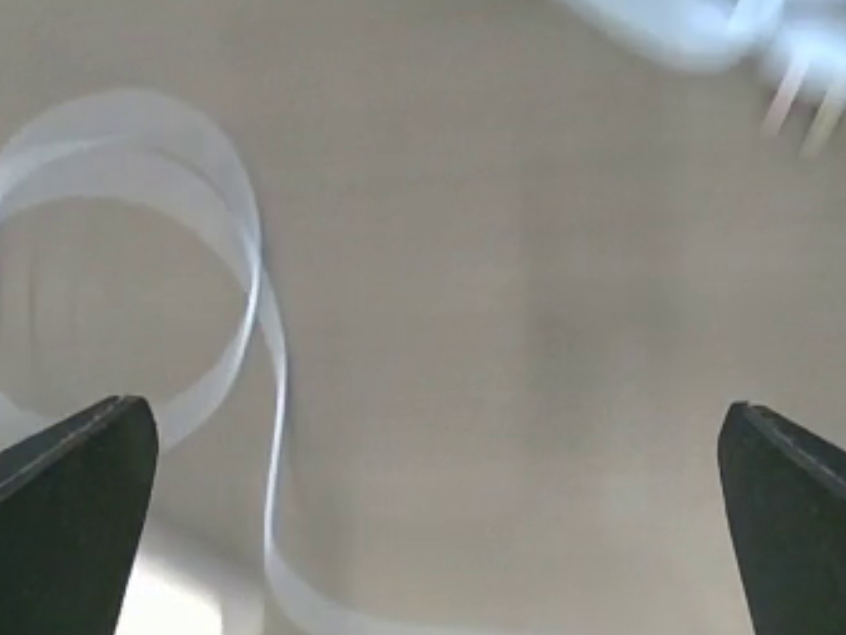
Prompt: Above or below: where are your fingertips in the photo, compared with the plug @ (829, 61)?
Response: The fingertips appear below the plug @ (829, 61) in the photo.

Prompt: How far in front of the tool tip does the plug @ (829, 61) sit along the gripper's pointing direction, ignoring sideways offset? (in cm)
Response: 19.1cm forward.

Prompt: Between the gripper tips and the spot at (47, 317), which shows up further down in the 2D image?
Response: The gripper tips are further down in the 2D image.

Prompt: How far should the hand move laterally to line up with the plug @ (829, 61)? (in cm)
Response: 12.8cm right, approximately.

